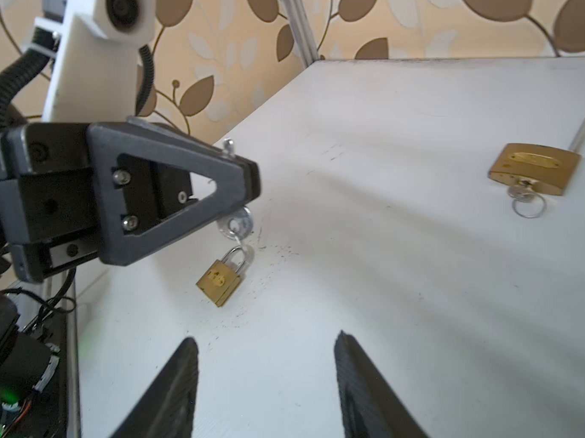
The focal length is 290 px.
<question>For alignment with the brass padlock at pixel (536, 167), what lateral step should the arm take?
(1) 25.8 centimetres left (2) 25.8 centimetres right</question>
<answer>2</answer>
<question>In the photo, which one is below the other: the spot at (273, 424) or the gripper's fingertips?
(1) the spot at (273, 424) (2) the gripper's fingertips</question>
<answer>1</answer>
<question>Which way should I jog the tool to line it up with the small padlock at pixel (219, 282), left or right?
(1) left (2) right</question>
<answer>1</answer>
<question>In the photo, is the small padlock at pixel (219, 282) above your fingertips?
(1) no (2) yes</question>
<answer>2</answer>
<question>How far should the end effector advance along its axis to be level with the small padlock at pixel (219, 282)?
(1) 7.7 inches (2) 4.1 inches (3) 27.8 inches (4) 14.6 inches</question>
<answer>1</answer>
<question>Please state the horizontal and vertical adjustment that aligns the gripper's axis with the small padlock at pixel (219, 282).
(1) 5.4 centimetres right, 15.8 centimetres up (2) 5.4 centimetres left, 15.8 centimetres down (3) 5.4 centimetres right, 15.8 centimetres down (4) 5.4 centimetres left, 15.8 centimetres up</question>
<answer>2</answer>
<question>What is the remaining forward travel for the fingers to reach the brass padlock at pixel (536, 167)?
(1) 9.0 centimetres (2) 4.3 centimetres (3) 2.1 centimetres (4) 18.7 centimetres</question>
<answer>4</answer>
